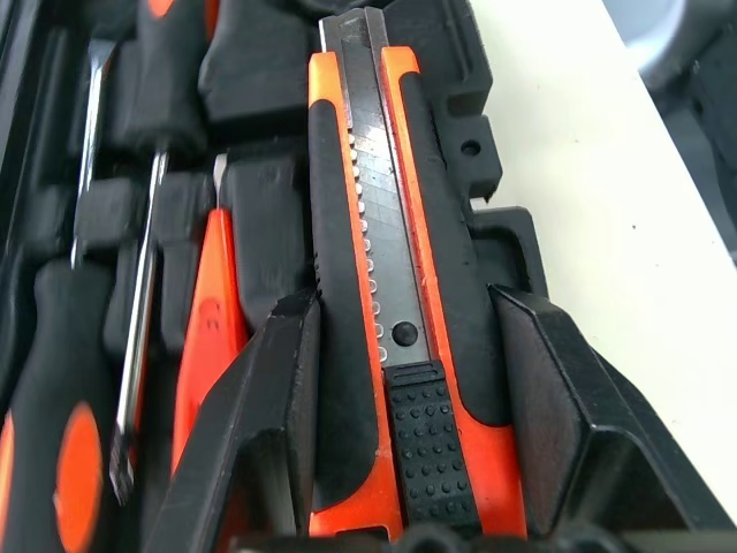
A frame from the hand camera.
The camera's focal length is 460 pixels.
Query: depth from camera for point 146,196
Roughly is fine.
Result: It's about 13 cm away.
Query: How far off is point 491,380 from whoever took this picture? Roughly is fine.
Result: The depth is 9 cm.
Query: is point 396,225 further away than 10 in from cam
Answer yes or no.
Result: no
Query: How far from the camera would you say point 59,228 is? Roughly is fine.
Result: Estimated at 13 cm.
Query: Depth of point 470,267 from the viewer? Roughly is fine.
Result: Point 470,267 sits about 10 cm away.
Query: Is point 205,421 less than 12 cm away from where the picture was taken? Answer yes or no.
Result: yes
